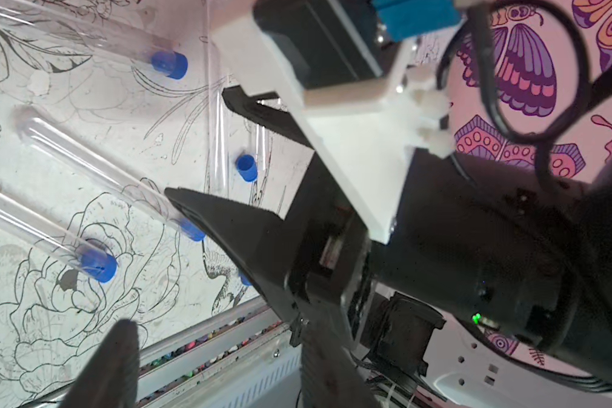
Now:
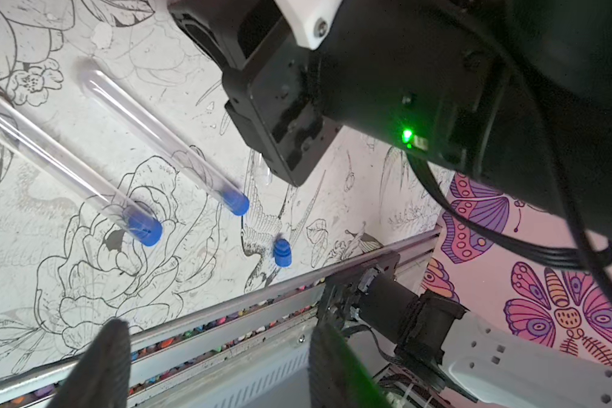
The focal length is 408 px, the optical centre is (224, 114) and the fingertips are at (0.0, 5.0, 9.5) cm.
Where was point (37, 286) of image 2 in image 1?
out of view
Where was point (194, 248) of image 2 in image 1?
[154, 278]
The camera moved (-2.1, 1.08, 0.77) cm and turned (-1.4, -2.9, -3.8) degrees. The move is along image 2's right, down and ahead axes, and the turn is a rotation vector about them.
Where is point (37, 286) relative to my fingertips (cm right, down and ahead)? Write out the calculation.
Match in image 1: out of view, so can't triangulate
Estimated depth ≈ 21.6 cm
Right of the camera ≈ -9.9 cm
Down from the camera ≈ 8.5 cm
From the fingertips = (right, down, depth) − fingertips = (-9.9, 8.5, 21.6) − (0.0, 5.0, 9.5) = (-9.9, 3.5, 12.1) cm
Between the fingers? no
